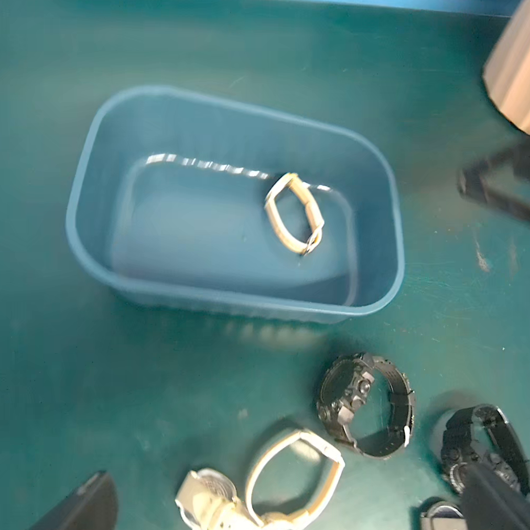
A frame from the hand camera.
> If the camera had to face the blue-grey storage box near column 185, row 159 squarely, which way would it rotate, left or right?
Left
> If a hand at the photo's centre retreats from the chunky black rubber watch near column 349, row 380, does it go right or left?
Left
